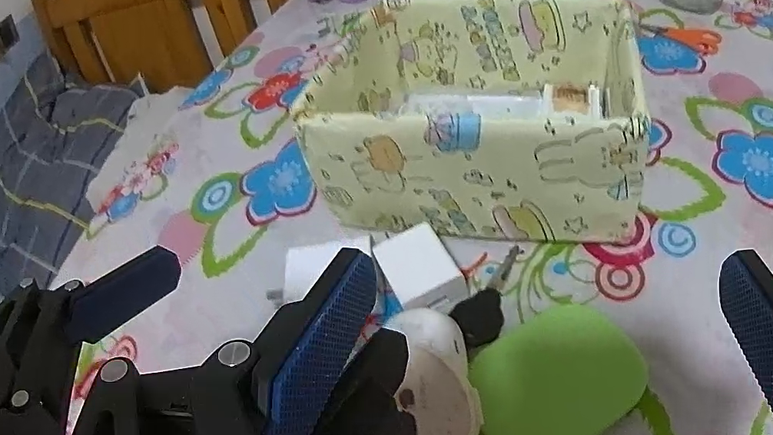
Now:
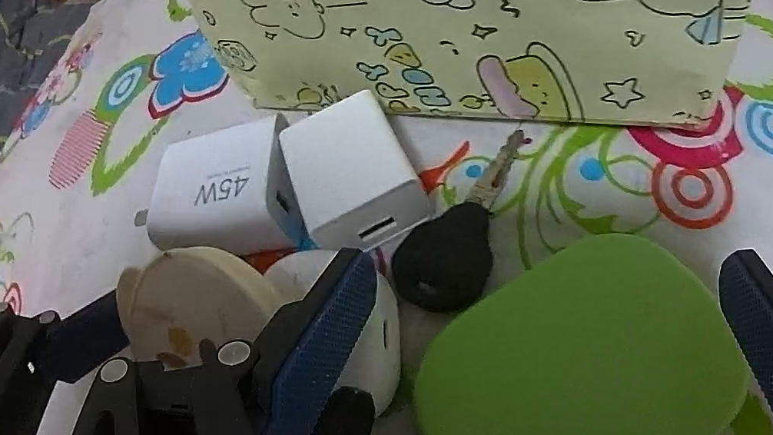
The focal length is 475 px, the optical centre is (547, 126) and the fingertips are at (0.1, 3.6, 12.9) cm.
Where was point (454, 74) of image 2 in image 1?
[479, 215]
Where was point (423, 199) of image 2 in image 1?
[464, 286]
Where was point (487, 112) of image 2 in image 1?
[497, 235]
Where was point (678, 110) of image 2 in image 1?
[609, 233]
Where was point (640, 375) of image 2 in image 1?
[585, 377]
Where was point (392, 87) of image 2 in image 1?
[441, 221]
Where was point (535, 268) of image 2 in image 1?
[527, 323]
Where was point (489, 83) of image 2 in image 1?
[499, 220]
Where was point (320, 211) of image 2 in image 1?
[407, 294]
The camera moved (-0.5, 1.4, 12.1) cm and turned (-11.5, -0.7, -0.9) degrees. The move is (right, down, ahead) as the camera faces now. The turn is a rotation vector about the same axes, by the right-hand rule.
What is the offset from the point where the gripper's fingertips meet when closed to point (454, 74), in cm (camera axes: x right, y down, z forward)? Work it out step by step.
Same point in image 1: (479, 215)
Lens distortion: too large to triangulate
Depth ≈ 15.5 cm
Right of the camera = (x - centre x) · depth / focal length = (454 - 547) · 15.5 / 475 = -3.0 cm
Down from the camera = (y - centre y) · depth / focal length = (74 - 126) · 15.5 / 475 = -1.7 cm
From the fingertips = (right, down, depth) - fingertips = (-3.0, -1.7, 15.5) - (0.1, 3.6, 12.9) = (-3.1, -5.3, 2.6) cm
Between the fingers? no
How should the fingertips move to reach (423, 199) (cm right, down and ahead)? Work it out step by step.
Same point in image 1: (464, 286)
Lens distortion: small
With the camera's turn undone = (464, 286) rotated by (11.5, 0.7, 0.9) degrees = (472, 184)
Disparity in x = 472 - 423 = 49 px
Pixels from centre = 472 - 547 = -75 px
Depth = (focal length · move right - pixels from centre · move ahead) / disparity = (475 · (-0.5) - (-75) · 12.1) / 49 = (-237.5 - (-907.5)) / 49 = 670 / 49 = 13.7 cm
Right of the camera ≈ -3.7 cm
Down from the camera ≈ 2.2 cm
From the fingertips = (right, down, depth) - fingertips = (-3.7, 2.2, 13.7) - (0.1, 3.6, 12.9) = (-3.8, -1.4, 0.8) cm
Between the fingers? maybe
